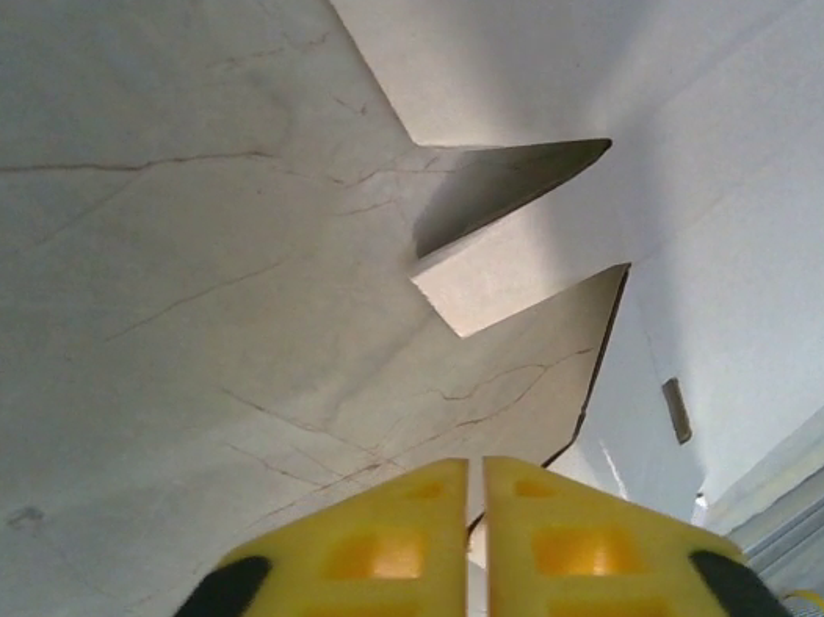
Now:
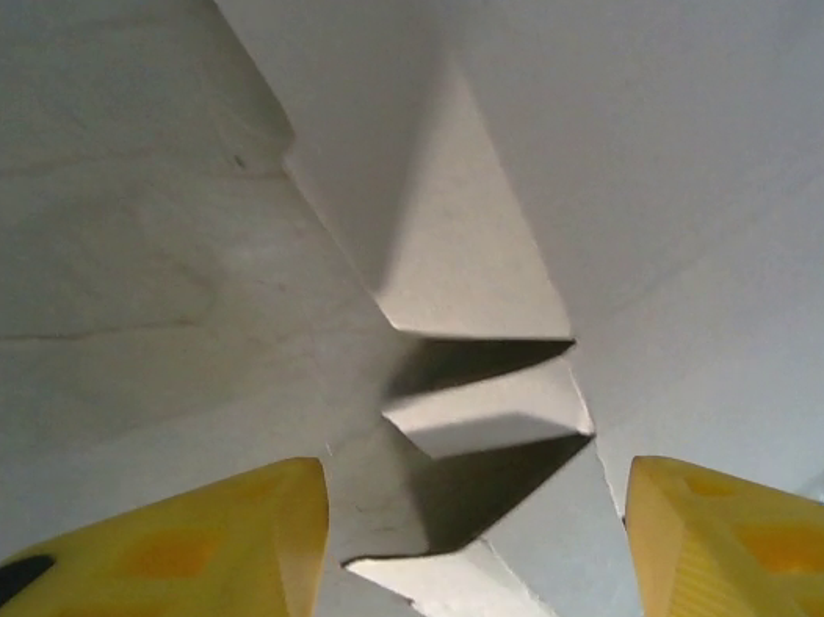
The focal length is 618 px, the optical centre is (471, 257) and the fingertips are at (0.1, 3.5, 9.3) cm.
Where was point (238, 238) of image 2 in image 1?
[316, 43]
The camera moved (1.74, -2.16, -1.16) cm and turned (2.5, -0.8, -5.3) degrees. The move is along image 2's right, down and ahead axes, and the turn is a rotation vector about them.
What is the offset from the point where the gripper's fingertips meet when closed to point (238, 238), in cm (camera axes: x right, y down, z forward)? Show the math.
Match in image 1: (316, 43)
Lens distortion: small
With the camera's turn undone = (316, 43) rotated by (-2.5, 0.8, 5.3) degrees = (346, 61)
Shift in y = 61 − 238 = -177 px
Pixels from centre = 61 − 257 = -196 px
Depth = (focal length × move down − pixels from centre × move ahead) ÷ shift = (618 × (-2.16) − (-196) × (-1.16)) ÷ (-177) = (-1334.88 − 227.36) ÷ (-177) = -1562.24 ÷ (-177) = 8.8 cm
Right of the camera = (x − centre x) × depth ÷ focal length = (238 − 471) × 8.8 ÷ 618 = -3.3 cm
Down from the camera = (y − centre y) × depth ÷ focal length = (238 − 257) × 8.8 ÷ 618 = -0.3 cm
Offset = (right, down, depth) − fingertips = (-3.3, -0.3, 8.8) − (0.1, 3.5, 9.3) = (-3.4, -3.8, -0.5) cm
Between the fingers? no
